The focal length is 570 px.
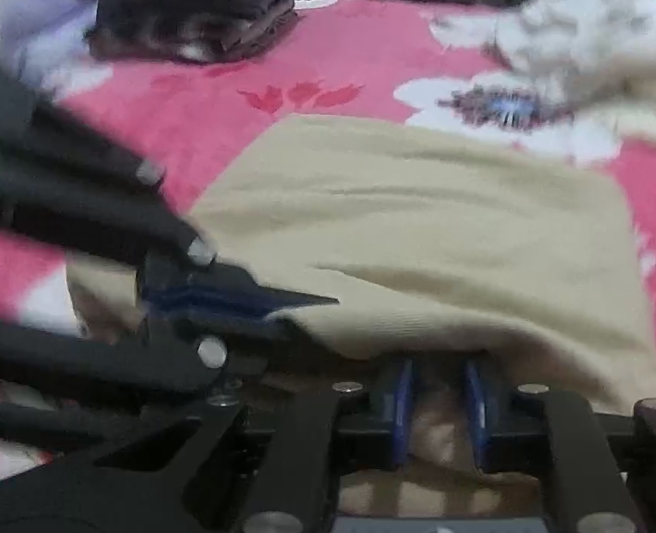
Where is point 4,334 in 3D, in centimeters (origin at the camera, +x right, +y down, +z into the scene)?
(-6.5, 1.4, 9.9)

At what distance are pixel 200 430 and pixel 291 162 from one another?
0.235 m

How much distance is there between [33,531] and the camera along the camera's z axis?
56mm

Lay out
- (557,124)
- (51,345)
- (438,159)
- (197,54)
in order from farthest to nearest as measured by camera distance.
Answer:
(197,54) → (557,124) → (438,159) → (51,345)

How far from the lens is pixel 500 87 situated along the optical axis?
1.796 ft

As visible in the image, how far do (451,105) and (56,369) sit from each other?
0.465 m

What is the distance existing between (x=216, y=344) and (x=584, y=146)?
383mm

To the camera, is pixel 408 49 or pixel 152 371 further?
pixel 408 49

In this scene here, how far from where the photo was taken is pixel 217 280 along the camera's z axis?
0.476ft

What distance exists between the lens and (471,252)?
0.245 meters

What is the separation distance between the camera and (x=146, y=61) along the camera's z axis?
0.663 meters

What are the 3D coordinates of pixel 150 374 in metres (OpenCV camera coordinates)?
(-0.038, 0.023, 0.114)

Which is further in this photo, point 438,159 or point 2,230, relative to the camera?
point 438,159

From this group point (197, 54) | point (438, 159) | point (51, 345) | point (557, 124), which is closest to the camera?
point (51, 345)

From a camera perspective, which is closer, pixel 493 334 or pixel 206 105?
pixel 493 334

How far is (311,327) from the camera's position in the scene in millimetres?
141

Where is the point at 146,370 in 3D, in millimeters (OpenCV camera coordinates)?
(-39, 22, 114)

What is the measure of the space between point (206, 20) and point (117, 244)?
594 millimetres

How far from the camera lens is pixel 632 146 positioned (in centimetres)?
41.8

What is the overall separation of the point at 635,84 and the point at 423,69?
0.239 meters

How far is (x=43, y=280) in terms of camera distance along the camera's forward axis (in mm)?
313

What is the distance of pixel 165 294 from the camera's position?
13.6 centimetres

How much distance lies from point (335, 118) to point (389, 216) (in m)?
0.101
